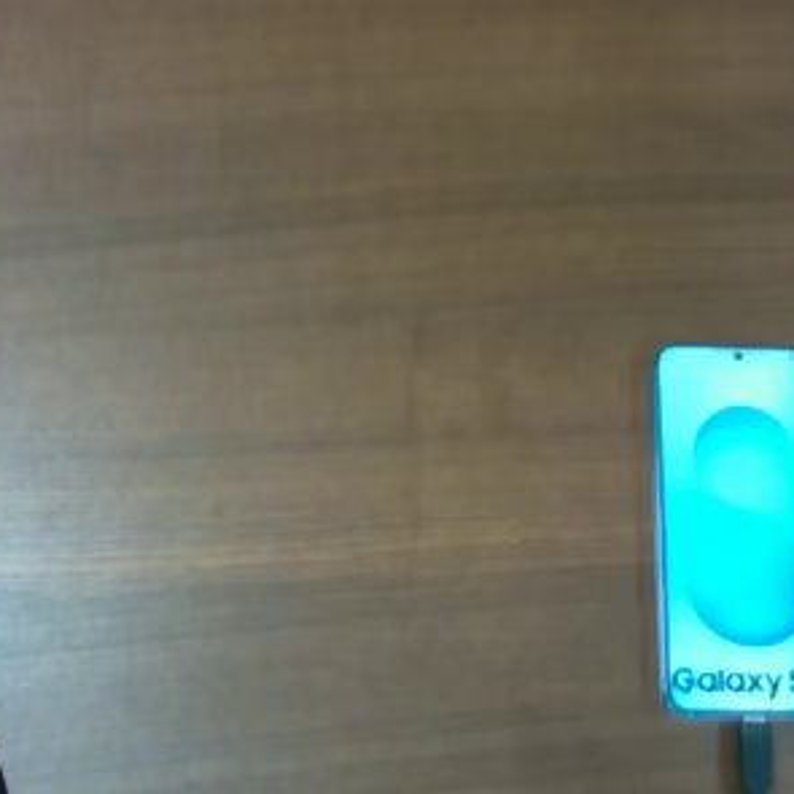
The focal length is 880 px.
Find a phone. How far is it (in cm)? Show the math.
Pixel: (746, 553)
Opposite edges: (737, 347), (756, 713)
Size in pixels = sqrt((756 - 737)^2 + (713 - 347)^2) = 366 px
Real size ≈ 14.4 cm
Distance = focal length * real size / size in pixels = 880 * 14.4 / 366 = 34.6 cm
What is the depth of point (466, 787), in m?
0.320
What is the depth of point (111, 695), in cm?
31.9
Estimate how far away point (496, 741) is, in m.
0.324
